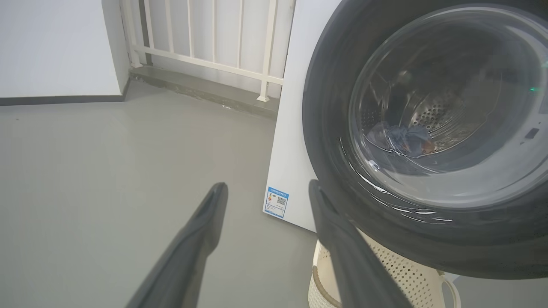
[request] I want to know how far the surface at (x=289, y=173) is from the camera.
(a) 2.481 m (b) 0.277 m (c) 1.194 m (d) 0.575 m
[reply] d
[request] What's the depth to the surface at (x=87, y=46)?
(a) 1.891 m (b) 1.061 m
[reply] b
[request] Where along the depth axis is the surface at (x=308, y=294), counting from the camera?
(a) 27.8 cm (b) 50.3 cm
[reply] b
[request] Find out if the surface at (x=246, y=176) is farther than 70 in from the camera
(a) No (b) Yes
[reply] a
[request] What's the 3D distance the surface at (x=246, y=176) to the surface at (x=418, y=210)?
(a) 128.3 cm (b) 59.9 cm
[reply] b
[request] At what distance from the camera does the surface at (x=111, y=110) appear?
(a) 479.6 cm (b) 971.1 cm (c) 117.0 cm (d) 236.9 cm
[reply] c
